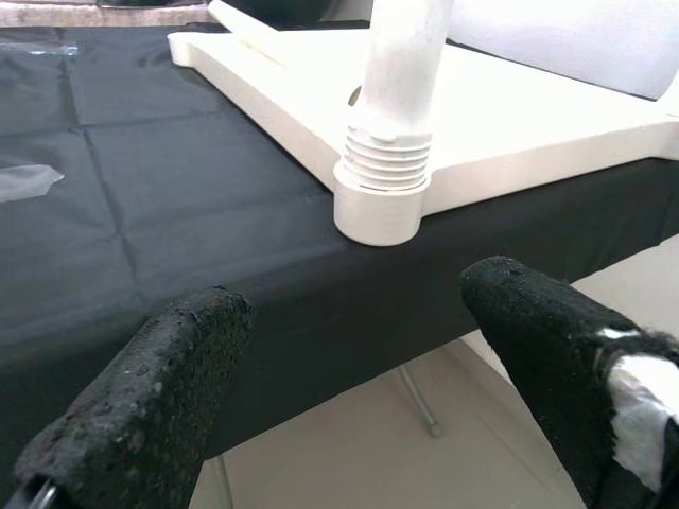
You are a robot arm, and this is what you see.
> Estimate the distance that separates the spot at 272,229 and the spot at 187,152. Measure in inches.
5.6
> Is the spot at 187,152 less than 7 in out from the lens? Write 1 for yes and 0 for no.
0
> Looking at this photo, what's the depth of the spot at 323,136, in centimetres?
31.2
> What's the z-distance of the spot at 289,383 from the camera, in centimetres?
26.5
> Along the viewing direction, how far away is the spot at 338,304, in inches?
10.2
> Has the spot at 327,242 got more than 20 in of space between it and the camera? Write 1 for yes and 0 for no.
0
